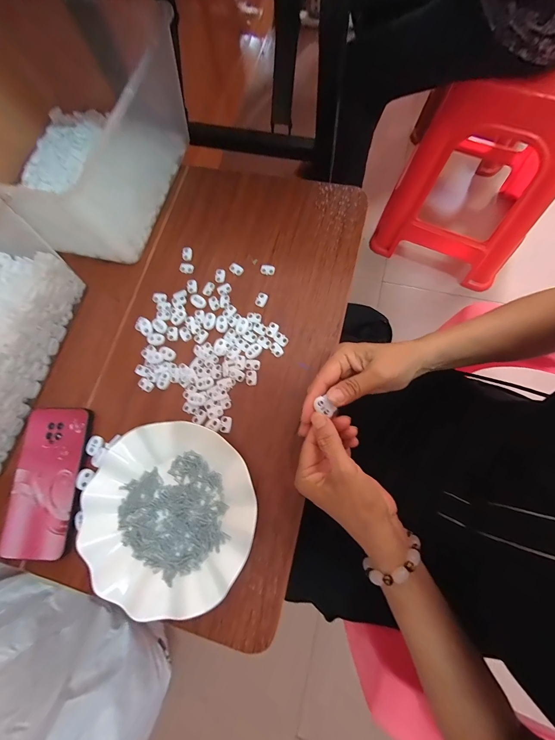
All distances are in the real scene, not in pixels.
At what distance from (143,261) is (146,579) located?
1.283 ft

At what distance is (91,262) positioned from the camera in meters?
0.435

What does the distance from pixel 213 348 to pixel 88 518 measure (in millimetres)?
233

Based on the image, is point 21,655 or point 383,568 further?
point 21,655

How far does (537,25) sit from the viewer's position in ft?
1.506

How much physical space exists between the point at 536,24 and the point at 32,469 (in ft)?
3.099

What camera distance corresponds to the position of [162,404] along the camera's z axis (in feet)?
1.209

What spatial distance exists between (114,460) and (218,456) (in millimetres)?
119

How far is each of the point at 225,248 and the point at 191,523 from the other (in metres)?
0.351

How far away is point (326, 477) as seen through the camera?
0.279 meters

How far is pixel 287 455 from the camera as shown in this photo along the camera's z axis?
34.4 centimetres

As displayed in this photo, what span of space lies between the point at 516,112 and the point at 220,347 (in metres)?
0.725

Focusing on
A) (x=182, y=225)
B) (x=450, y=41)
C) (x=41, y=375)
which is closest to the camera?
(x=41, y=375)

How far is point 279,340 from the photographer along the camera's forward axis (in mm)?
380

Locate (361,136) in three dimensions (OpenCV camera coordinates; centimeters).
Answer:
(21.7, -60.5, 77.6)

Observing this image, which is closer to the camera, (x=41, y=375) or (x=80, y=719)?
(x=41, y=375)

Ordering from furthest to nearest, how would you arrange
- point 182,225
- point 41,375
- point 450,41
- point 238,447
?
point 450,41
point 182,225
point 41,375
point 238,447

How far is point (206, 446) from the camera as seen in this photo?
0.337 meters

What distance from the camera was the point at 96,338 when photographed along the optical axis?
15.74 inches

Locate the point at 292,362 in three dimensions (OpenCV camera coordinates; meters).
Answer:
(0.019, -0.010, 0.374)

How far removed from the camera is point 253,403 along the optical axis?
1.192 ft

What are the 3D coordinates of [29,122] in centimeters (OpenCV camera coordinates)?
(-40.5, -40.6, 49.1)
